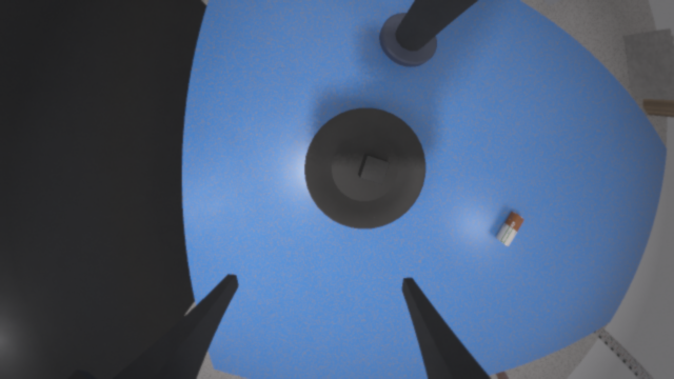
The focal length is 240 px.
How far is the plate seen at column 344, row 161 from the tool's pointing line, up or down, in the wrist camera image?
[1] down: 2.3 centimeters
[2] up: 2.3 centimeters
2
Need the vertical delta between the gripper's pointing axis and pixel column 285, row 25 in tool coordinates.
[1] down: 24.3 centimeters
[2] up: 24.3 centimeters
2
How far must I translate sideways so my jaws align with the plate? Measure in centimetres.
Right: 1.9 centimeters.
